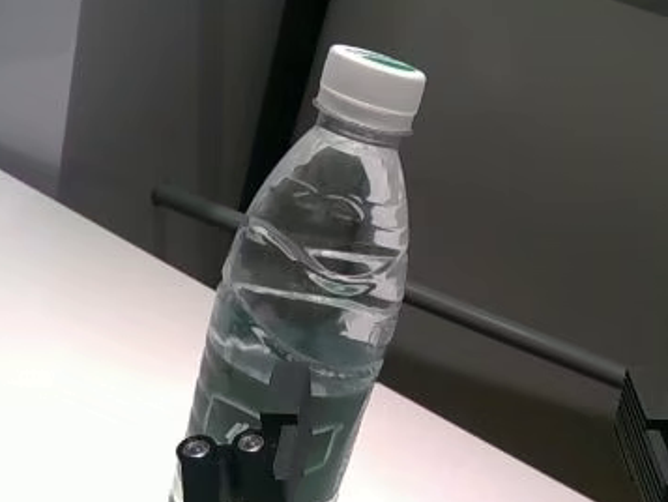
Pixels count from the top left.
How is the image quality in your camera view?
The picture is a bit soft and grainy, with a bright table surface against a dim background.
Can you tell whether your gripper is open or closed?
Not for certain, because only part of what looks like the gripper is in view.
What is the distance between the camera and the spot at x=332, y=242?
21.5 centimetres
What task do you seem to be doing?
I seem to be reaching for or grasping a clear plastic bottle with a white cap.
For this image, determine the depth of the bottle at pixel x=305, y=345.
22.1 centimetres
